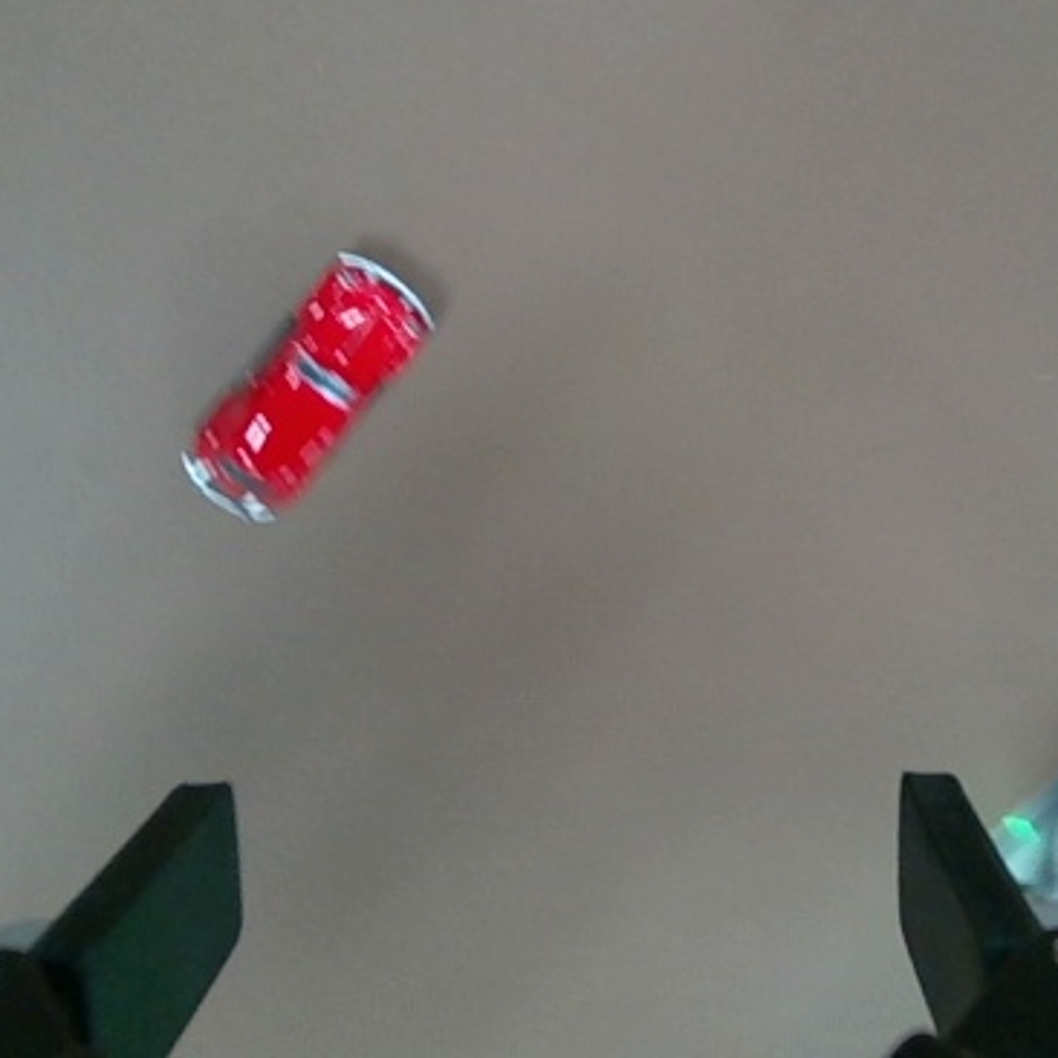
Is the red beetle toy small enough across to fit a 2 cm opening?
no
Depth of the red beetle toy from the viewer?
42.3 cm
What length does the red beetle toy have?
11.7 cm
